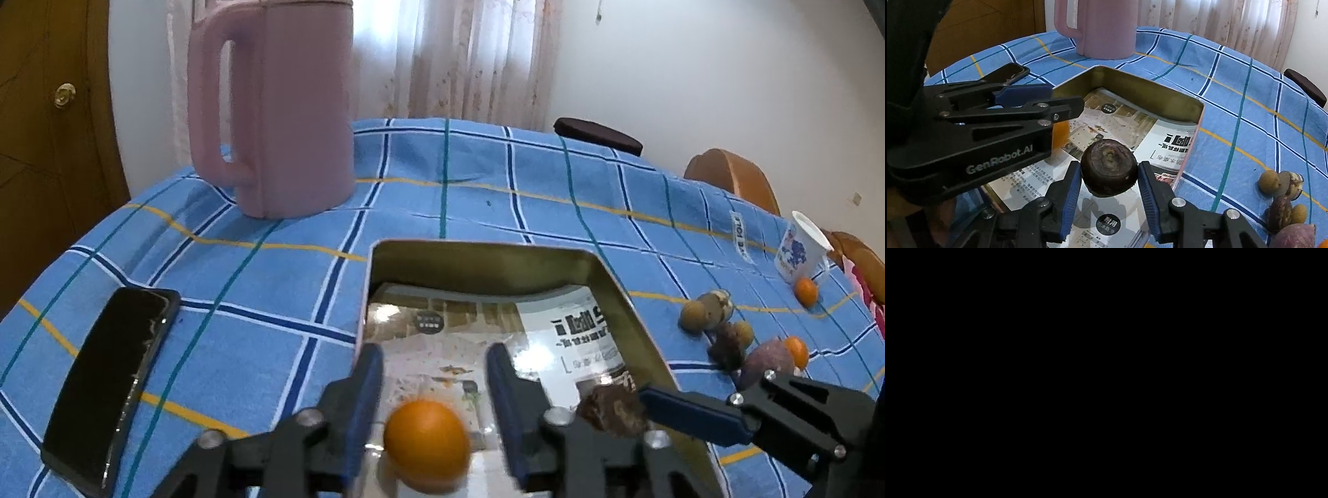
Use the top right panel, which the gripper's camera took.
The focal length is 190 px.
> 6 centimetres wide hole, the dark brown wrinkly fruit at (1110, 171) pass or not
Yes
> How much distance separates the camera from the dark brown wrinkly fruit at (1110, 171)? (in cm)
11.1 centimetres
